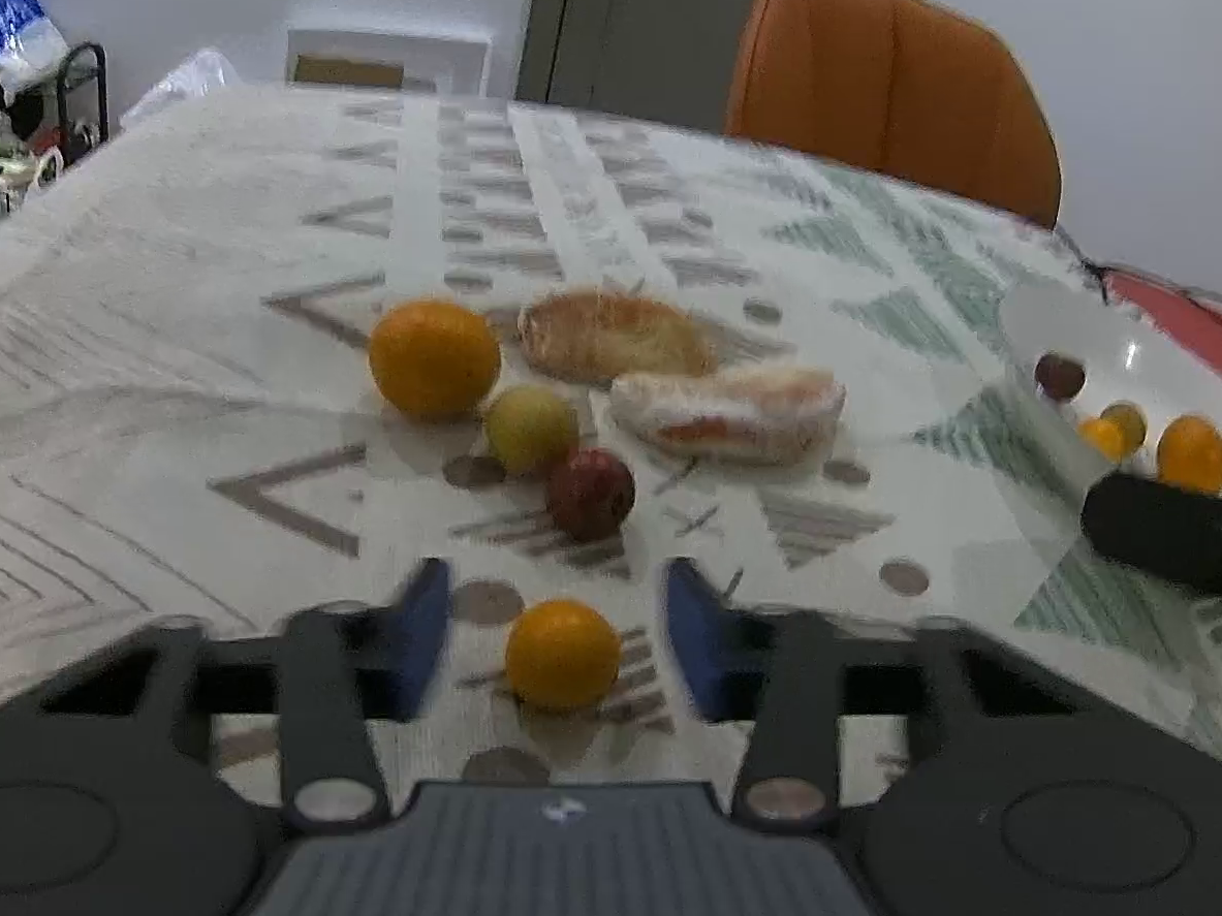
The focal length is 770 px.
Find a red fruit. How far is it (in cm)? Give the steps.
Pixel: (591, 495)
Edges: (557, 529), (624, 463)
Span in the image = sqrt((624 - 557)**2 + (529 - 463)**2) = 94 px
Real span ~ 2.5 cm
Distance from the camera = focal length * real span / span in the image = 770 * 2.5 / 94 = 20.5 cm
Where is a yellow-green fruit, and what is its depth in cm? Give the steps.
Pixel: (531, 428)
Edges: (496, 463), (563, 396)
Span in the image = sqrt((563 - 496)**2 + (463 - 396)**2) = 95 px
Real span ~ 2.6 cm
Distance from the camera = focal length * real span / span in the image = 770 * 2.6 / 95 = 21.1 cm
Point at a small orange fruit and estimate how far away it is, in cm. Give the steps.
Pixel: (562, 655)
Edges: (504, 653), (620, 660)
Span in the image = sqrt((620 - 504)**2 + (660 - 653)**2) = 116 px
Real span ~ 2.4 cm
Distance from the camera = focal length * real span / span in the image = 770 * 2.4 / 116 = 15.9 cm
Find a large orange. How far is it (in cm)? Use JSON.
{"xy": [433, 360], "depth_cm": 21.5}
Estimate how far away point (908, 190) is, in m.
0.54
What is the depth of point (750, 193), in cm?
43.9
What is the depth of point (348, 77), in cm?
153.3
